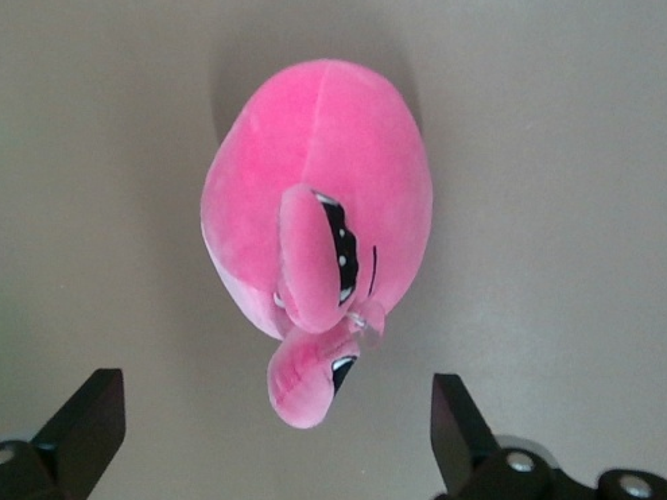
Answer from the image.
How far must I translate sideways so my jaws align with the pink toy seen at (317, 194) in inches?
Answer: Around 0.5 in right.
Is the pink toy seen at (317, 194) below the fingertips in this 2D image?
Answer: No.
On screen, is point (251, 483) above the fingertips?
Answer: No.
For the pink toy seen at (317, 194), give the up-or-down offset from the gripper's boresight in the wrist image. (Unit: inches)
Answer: Move 2.4 in up.
